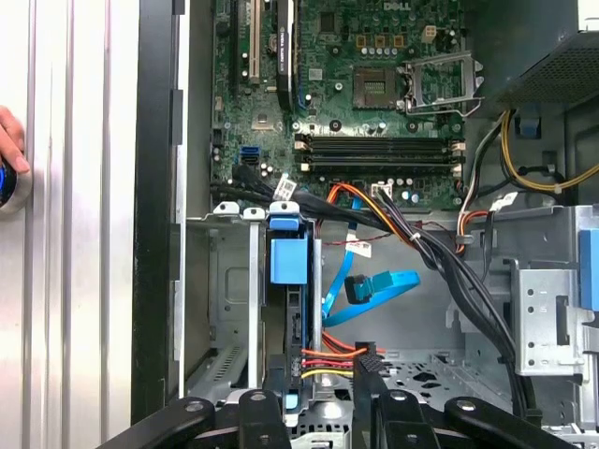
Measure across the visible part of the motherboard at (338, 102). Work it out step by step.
True size ≈ 22.8 cm
Opposite edges: (214, 99), (452, 105)
Size in the image = √((452 - 214)² + (105 - 99)²) = 238 px
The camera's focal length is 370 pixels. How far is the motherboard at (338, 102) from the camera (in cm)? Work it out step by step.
Distance = focal length × true size / size in the image = 370 × 22.8 / 238 = 35.4 cm
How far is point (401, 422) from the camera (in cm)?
9.6
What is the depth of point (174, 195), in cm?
20.7
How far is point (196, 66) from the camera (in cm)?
30.5
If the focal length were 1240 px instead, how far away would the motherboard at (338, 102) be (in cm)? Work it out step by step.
Distance = focal length × true size / size in the image = 1240 × 22.8 / 238 = 118.8 cm
